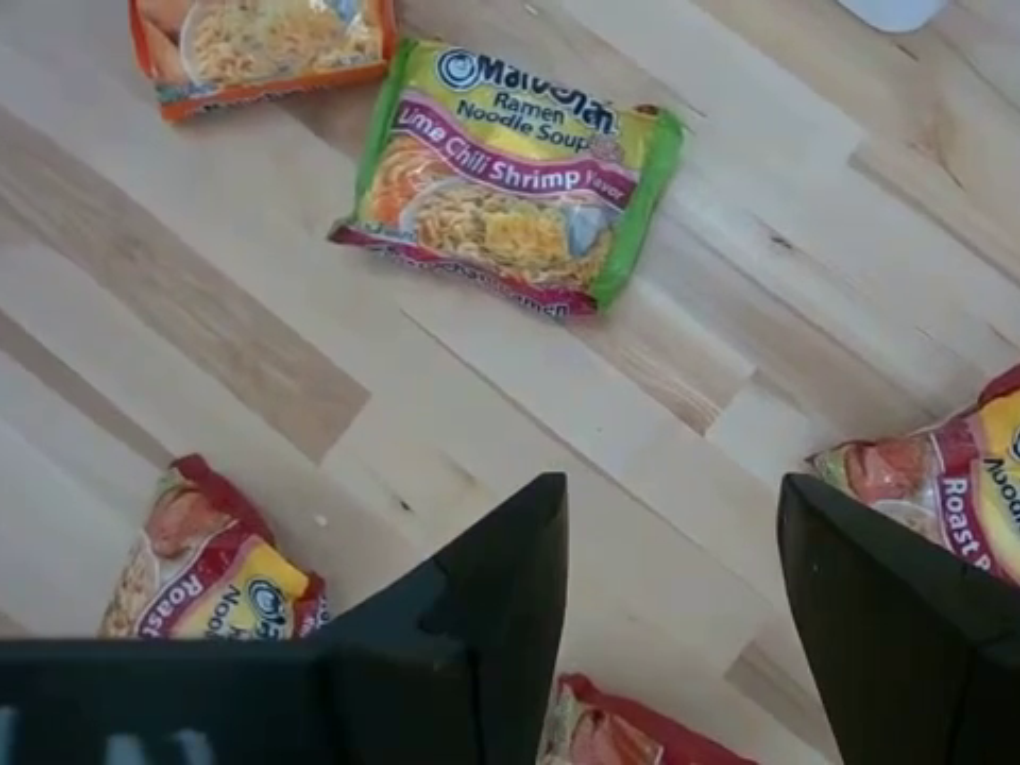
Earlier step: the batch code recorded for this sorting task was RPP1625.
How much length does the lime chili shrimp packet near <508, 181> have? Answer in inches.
5.7 inches.

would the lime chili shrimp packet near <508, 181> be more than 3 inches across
Yep.

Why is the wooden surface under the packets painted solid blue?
It isn't blue; the surface is bare-looking wood in light tan and brown strips.

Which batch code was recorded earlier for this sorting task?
The recorded batch code was RPP1625.

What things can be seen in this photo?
Several packets of ramen noodles, a wooden surface, black gripper fingers and part of a white object at the top edge.

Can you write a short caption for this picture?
A black gripper hovers over instant noodle packets scattered on a wooden surface.

